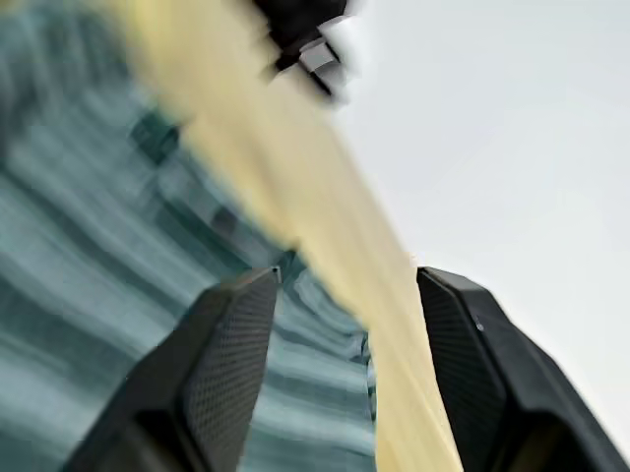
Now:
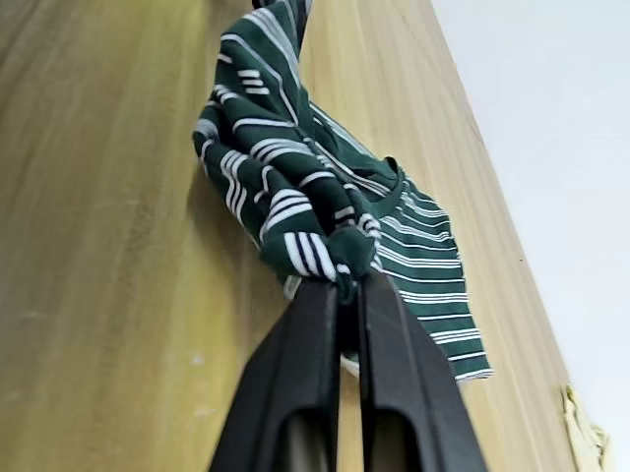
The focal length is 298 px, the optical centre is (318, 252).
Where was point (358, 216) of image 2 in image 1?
moved
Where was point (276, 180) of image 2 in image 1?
moved
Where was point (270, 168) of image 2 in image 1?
moved
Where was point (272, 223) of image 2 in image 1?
moved
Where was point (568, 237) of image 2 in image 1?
[420, 236]
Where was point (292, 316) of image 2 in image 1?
on the gripper
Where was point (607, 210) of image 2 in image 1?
[444, 206]
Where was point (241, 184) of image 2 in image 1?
moved
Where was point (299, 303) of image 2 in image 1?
on the gripper
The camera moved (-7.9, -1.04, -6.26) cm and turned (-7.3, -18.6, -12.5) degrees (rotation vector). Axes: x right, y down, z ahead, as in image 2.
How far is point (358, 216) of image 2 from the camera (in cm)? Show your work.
In image 1: it moved, so can't triangulate
Depth ≈ 10.5 cm
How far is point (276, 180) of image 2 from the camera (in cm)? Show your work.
In image 1: it moved, so can't triangulate
Depth ≈ 11.1 cm
